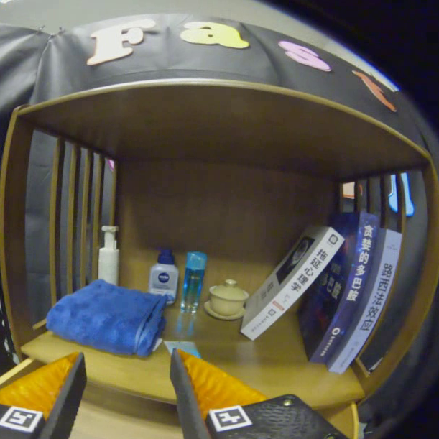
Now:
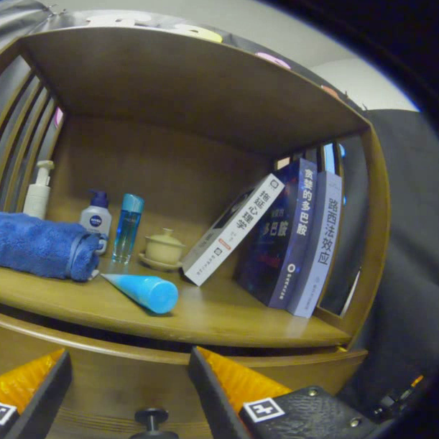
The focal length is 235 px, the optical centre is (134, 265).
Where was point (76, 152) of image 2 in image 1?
[137, 201]
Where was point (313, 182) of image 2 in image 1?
[372, 241]
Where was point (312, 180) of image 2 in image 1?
[371, 238]
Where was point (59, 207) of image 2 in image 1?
[131, 259]
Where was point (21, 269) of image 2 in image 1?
[100, 348]
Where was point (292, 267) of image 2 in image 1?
[336, 330]
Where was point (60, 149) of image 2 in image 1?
[122, 198]
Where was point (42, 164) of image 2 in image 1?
[106, 229]
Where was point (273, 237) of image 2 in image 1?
[328, 294]
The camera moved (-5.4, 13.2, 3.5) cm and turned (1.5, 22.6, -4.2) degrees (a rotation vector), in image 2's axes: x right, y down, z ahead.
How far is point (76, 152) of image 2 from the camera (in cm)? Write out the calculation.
In image 1: (137, 201)
Lens distortion: too large to triangulate
Depth by eye ≈ 47.1 cm
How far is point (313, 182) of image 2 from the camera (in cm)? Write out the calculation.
In image 1: (372, 241)
Lens distortion: too large to triangulate
Depth by eye ≈ 26.1 cm
